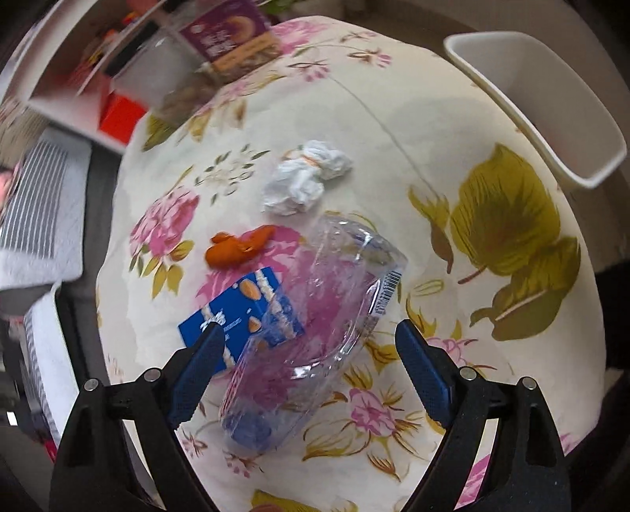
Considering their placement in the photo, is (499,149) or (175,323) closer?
(499,149)

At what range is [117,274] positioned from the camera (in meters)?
0.278

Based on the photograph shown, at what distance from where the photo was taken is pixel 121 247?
0.287 m

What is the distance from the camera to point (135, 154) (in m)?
0.316

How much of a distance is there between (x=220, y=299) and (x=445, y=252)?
164 millimetres

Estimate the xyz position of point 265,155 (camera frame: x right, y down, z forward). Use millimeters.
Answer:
(-41, -96, 205)

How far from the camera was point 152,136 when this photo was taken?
0.981 feet

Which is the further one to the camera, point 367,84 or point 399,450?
point 367,84

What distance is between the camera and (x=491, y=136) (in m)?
0.135

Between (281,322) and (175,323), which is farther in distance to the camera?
(175,323)

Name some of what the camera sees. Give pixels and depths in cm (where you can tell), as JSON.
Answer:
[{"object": "orange peel", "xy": [236, 248], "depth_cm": 17.6}, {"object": "floral tablecloth", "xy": [453, 130], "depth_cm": 14.7}, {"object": "crumpled white tissue", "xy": [305, 177], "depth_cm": 15.0}, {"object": "crushed clear plastic bottle", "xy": [315, 315]}, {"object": "blue carton", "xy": [240, 315], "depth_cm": 16.7}]

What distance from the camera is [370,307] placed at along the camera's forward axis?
0.500 ft

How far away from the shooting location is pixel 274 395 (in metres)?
0.161

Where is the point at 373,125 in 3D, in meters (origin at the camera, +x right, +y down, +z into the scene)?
(0.051, -0.111, 0.172)

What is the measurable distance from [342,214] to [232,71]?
0.256 m

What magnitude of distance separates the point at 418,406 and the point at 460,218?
0.129 m

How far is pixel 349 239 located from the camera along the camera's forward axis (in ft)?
0.539

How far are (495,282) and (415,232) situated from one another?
66 millimetres
